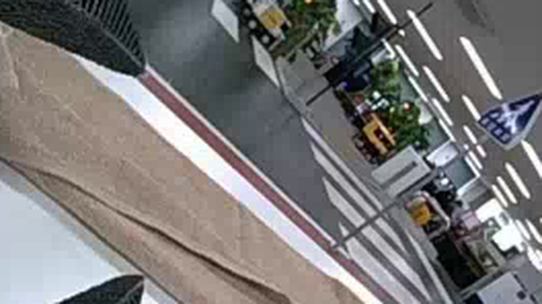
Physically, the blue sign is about 0.44 m in length.
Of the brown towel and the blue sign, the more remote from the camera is the blue sign.
